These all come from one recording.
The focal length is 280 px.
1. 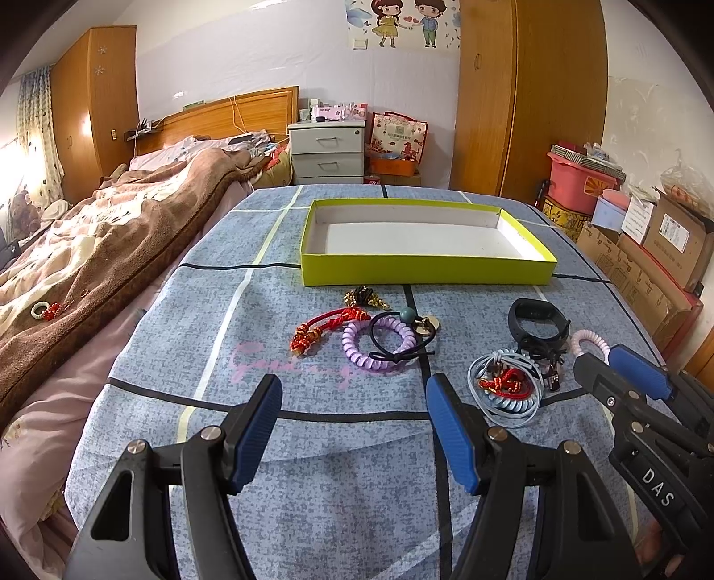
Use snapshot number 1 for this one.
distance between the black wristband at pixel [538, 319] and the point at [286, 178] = 54 inches.
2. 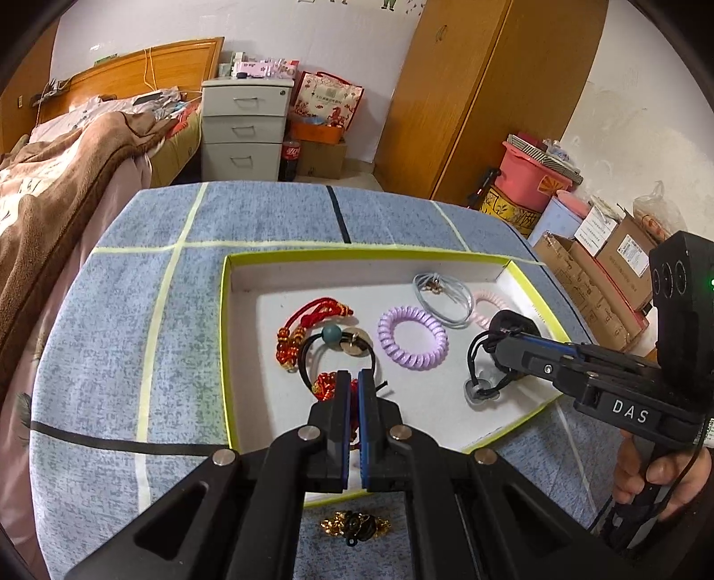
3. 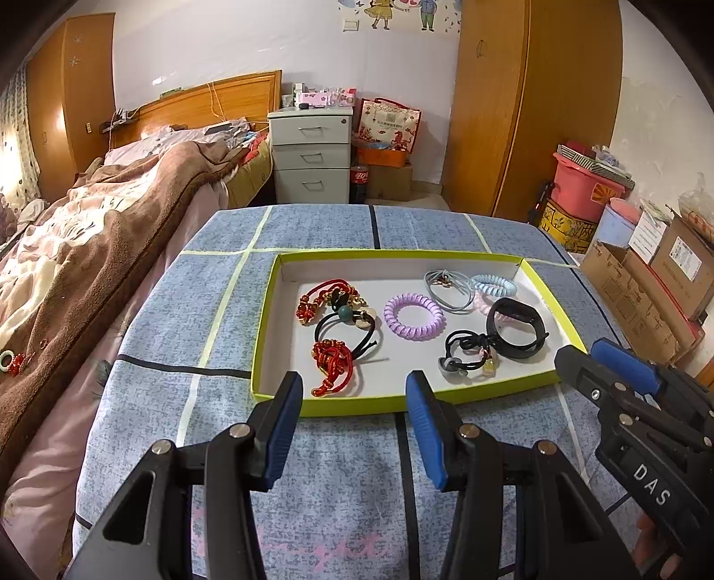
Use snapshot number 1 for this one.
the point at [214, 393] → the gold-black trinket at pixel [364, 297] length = 5 inches.
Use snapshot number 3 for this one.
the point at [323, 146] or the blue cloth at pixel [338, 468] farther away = The point at [323, 146].
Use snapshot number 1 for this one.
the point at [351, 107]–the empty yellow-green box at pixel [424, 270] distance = 64 inches.
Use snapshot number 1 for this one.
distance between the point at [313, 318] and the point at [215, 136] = 77 inches.
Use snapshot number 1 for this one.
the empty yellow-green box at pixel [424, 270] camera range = 10 inches.
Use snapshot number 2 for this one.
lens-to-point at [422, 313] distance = 8 inches.
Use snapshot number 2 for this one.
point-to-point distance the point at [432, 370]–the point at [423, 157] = 45 inches.
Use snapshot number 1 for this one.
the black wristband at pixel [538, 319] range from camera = 9 inches.
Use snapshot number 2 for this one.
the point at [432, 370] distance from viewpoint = 7 inches.
